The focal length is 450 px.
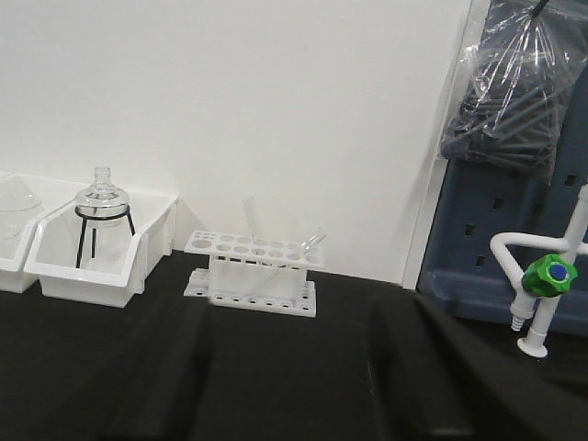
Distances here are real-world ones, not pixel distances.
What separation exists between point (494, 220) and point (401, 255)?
17.3 centimetres

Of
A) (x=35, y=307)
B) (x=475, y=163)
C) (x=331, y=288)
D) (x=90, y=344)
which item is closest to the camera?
(x=90, y=344)

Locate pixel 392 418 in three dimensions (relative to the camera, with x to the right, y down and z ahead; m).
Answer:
(0.019, 0.041, 0.088)

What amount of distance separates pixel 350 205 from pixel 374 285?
0.531ft

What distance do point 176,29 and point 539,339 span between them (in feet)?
2.473

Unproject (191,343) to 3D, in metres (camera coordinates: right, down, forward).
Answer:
(-0.021, 0.029, 0.094)

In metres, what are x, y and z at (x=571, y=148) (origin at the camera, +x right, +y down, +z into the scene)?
(0.440, -0.088, 0.728)

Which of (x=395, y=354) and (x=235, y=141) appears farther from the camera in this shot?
(x=235, y=141)

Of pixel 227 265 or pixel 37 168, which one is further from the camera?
pixel 37 168

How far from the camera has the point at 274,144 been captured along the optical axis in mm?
795

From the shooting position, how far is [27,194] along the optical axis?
0.839 meters

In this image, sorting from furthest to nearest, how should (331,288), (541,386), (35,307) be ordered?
(331,288) > (35,307) > (541,386)

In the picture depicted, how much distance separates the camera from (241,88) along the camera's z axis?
765 mm

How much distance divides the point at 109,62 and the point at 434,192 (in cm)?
59.3

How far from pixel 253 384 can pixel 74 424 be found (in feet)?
1.800

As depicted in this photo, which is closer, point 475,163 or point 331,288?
point 475,163

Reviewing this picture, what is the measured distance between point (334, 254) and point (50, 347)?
0.486 meters

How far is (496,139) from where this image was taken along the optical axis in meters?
0.684

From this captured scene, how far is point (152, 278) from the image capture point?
0.781m

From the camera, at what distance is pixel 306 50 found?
0.735m

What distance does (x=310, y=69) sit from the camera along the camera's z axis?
74.5 centimetres

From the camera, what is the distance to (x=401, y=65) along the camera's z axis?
2.405ft

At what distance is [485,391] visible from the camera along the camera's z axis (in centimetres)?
7.3
